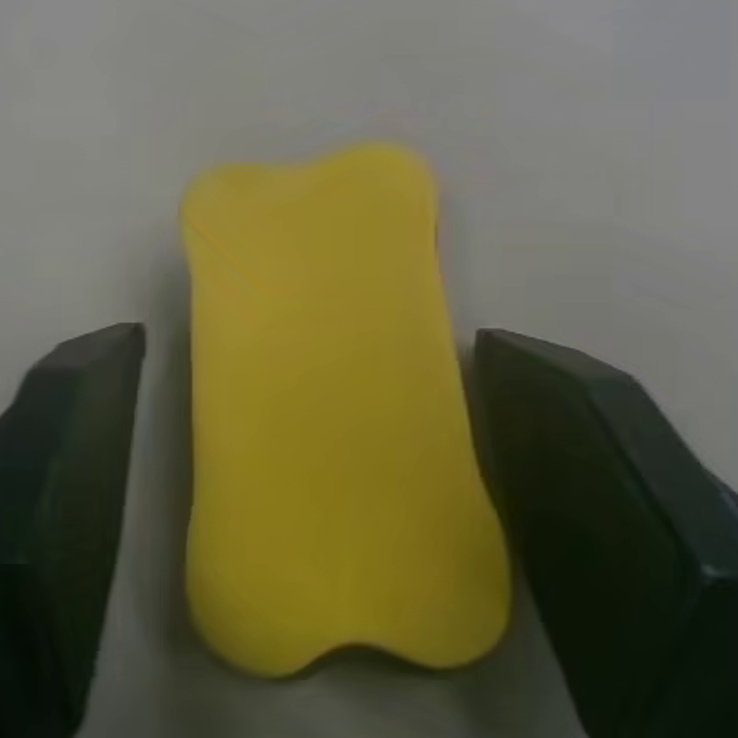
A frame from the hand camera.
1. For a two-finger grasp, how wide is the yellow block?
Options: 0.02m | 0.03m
0.03m
